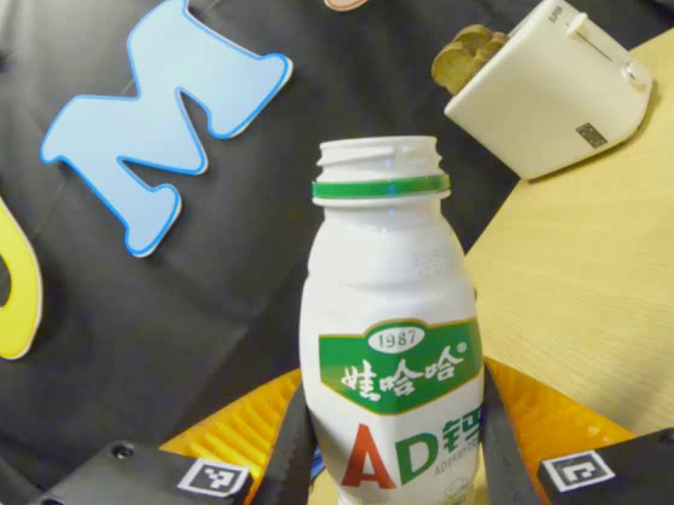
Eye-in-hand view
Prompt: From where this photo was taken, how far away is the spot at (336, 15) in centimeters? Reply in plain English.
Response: In this image, the depth of the spot at (336, 15) is roughly 49.8 cm.

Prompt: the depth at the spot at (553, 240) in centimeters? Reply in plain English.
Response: Seen from the camera, the spot at (553, 240) lies at a depth of 40.3 cm.

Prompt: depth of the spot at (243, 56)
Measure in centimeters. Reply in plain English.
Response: The distance from the camera to the spot at (243, 56) is 48.9 cm.

